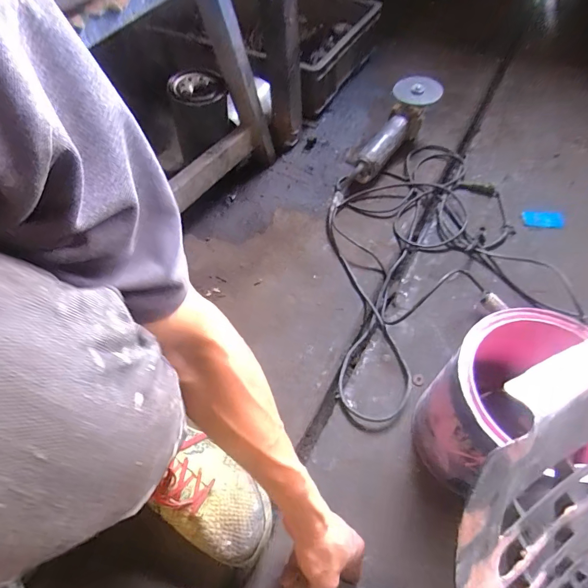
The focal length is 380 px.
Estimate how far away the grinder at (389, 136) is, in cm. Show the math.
Edges: (428, 77), (357, 183)
True size ≈ 28.3 cm
Size in the image = √((428 − 357)² + (183 − 77)²) = 128 px
Distance from the camera = focal length × true size ÷ size in the image = 380 × 28.3 ÷ 128 = 84.0 cm
